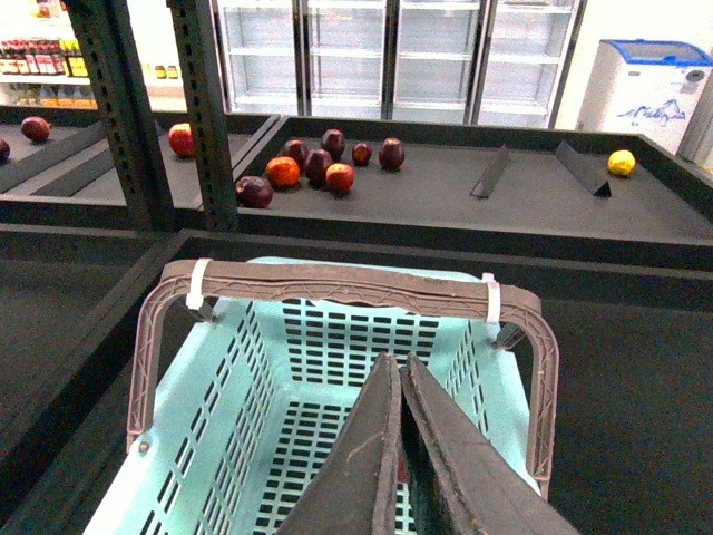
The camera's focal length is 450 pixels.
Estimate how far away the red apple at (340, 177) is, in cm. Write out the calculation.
Real span ≈ 7.7 cm
Edges: (337, 193), (343, 163)
Apparent span = √((343 - 337)² + (193 - 163)²) = 31 px
Depth = focal length · real span / apparent span = 450 · 7.7 / 31 = 111.8 cm
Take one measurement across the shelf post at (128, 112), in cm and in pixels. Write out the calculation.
Real span ≈ 8.0 cm
Edges: (103, 119), (149, 107)
Apparent span = √((149 - 103)² + (119 - 107)²) = 48 px
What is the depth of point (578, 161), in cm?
129.1
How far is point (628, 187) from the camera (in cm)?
122.9
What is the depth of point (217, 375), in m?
0.420
